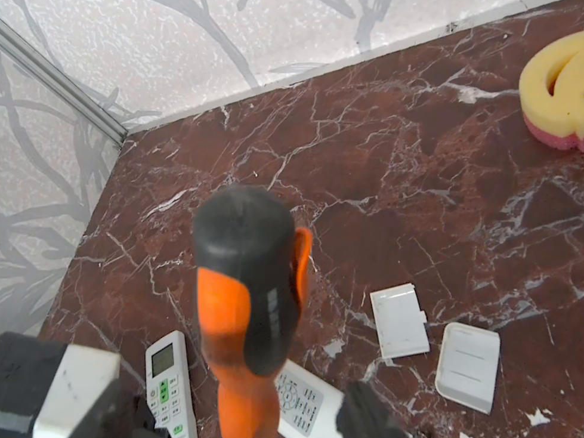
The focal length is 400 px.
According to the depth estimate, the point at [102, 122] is 84.7cm from the camera.
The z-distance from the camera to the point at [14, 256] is 70.5cm.
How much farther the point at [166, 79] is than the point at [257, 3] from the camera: 16.7cm.
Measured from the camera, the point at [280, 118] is 61.0cm away.
